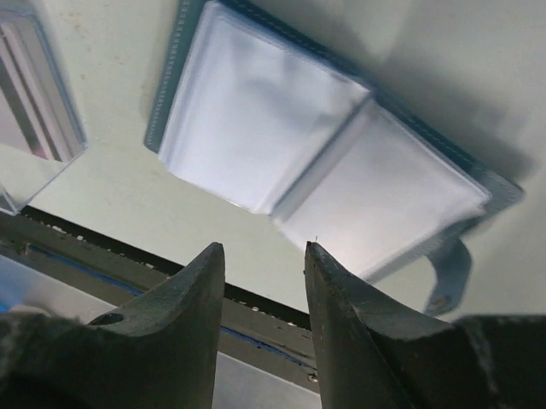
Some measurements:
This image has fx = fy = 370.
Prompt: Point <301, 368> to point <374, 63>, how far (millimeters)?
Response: Approx. 295 mm

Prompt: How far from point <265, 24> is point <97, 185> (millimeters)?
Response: Approx. 194 mm

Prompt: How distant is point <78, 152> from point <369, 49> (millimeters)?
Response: Approx. 195 mm

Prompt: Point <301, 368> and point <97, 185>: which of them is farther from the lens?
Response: Point <301, 368>

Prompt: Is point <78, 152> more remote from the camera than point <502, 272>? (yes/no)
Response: Yes

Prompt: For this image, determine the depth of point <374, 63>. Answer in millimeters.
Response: Approx. 142 mm

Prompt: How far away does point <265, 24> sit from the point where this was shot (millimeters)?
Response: Approx. 136 mm

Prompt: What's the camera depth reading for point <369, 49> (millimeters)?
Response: Approx. 139 mm

